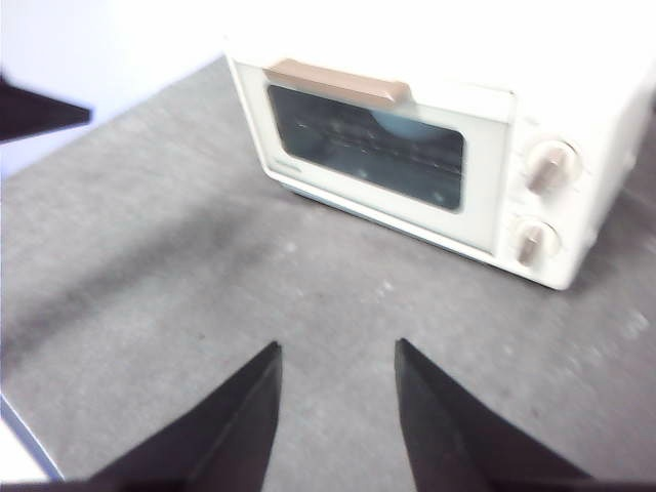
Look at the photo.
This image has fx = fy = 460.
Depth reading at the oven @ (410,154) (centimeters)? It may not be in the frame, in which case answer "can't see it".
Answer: 41.2 cm
